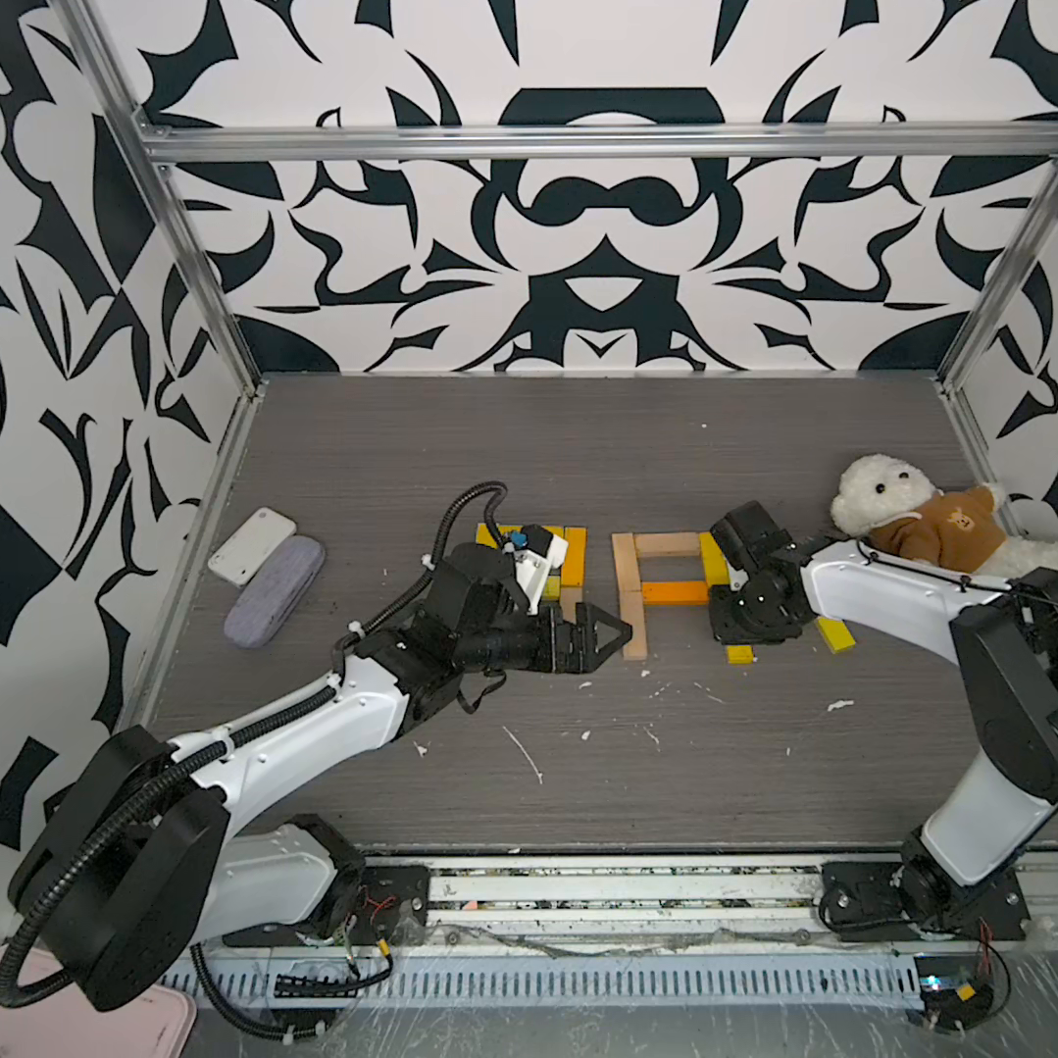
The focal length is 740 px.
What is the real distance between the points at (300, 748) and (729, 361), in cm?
95.9
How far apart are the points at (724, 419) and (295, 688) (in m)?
0.841
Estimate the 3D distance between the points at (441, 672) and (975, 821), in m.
0.447
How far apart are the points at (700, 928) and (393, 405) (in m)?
0.856
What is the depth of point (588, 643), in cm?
71.0
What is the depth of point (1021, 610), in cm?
53.0
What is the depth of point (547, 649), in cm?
71.9
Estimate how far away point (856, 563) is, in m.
0.639
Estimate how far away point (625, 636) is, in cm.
75.8
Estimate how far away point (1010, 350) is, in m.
1.143
